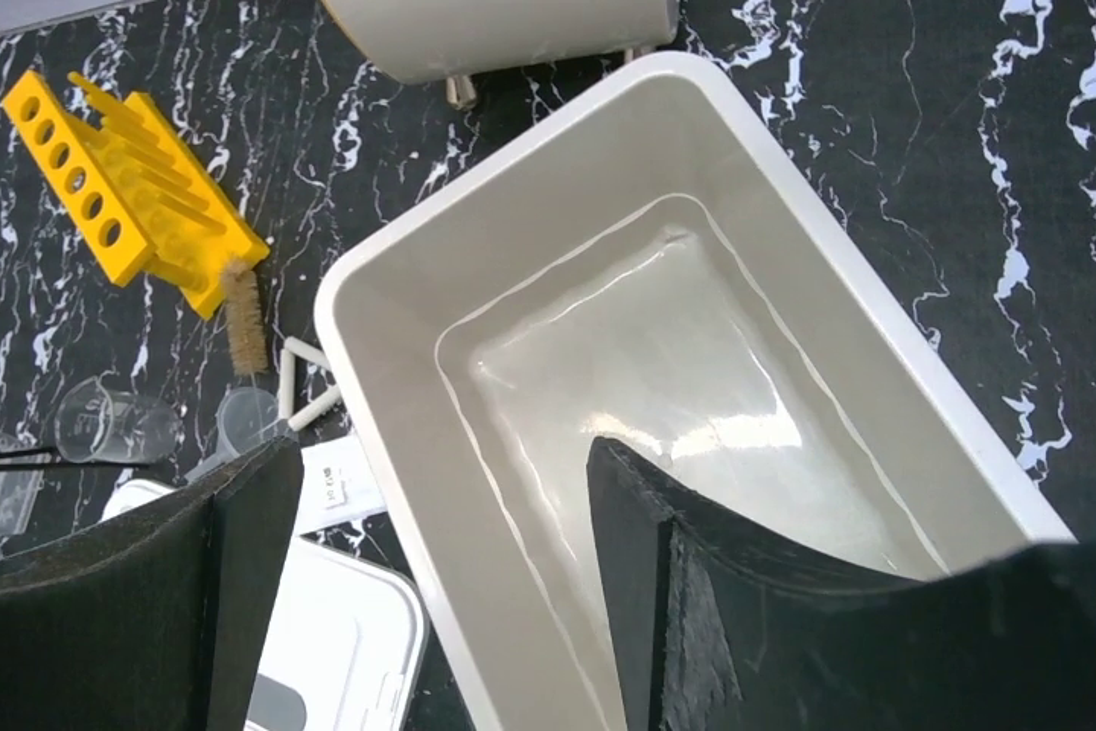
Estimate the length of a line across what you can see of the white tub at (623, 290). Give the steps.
True size: about 21.3 cm
Edges: (385, 497), (883, 287)
Size in the image = sqrt((883 - 385)^2 + (497 - 287)^2) = 540 px
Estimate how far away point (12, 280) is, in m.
0.638
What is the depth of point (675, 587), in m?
0.086
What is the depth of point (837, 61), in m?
0.396
